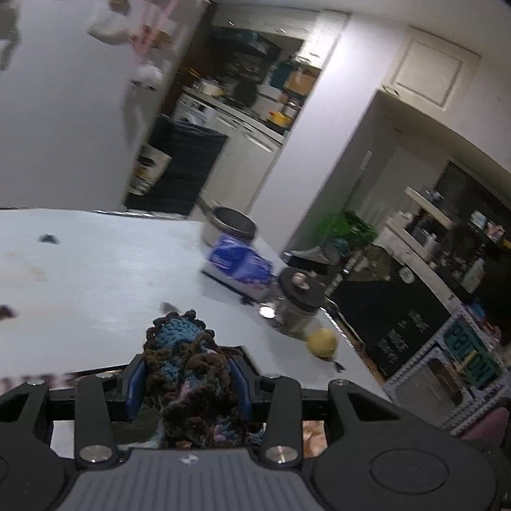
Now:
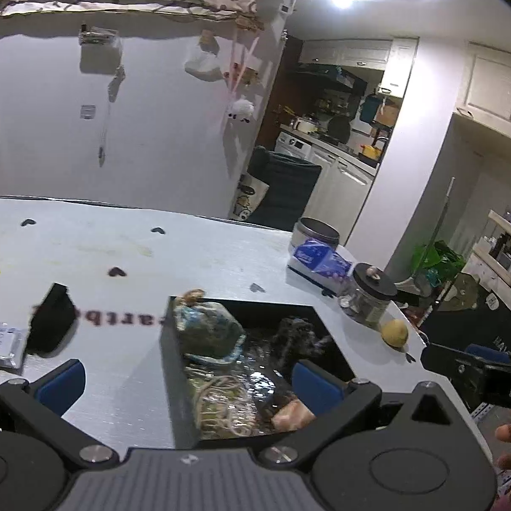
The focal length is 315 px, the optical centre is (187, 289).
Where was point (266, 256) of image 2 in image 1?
[177, 259]
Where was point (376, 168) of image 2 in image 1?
[283, 135]
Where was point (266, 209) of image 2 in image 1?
[166, 182]
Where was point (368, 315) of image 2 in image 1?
[295, 326]
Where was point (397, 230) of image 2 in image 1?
[305, 200]
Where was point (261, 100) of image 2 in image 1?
[169, 66]
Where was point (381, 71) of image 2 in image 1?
[301, 40]
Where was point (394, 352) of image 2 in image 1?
[322, 364]
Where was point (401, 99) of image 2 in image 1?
[319, 69]
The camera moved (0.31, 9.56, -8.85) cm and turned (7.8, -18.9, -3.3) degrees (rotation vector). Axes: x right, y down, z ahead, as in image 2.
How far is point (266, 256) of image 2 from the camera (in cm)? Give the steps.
In image 1: (177, 259)
Lens distortion: small
Corrected for the turn = (177, 259) rotated by (-7.8, 18.9, 3.3) degrees = (284, 305)
Shift in y = 305 - 256 = 49 px
Pixels from centre = 305 - 289 = 16 px
Depth = (focal length * move down - pixels from centre * move ahead) / shift = (315 * 9.56 - 16 * (-8.85)) / 49 = (3011.4 - (-141.6)) / 49 = 3153 / 49 = 64.3 cm
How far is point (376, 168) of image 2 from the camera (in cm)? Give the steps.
In image 1: (283, 135)
Lens distortion: too large to triangulate
Estimated depth ≈ 171.2 cm
